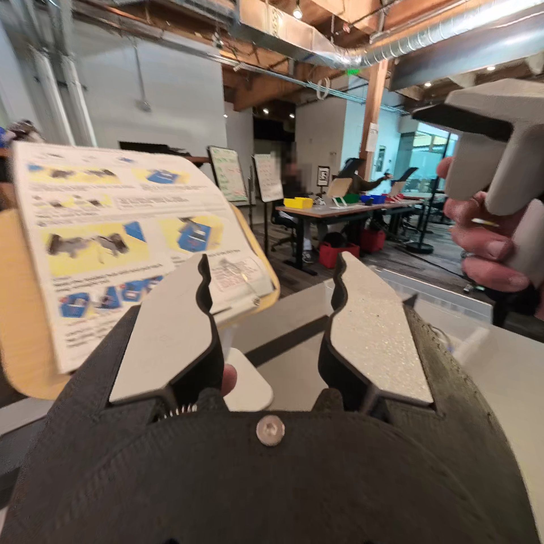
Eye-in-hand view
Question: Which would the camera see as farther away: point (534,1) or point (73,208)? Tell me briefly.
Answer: Point (534,1) is the more distant one.

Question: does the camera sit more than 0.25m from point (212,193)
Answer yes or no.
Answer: Yes

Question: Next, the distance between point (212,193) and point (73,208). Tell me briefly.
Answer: My estimate is 0.21m.

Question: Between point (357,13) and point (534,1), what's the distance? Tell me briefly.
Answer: Somewhere around 1.90m.

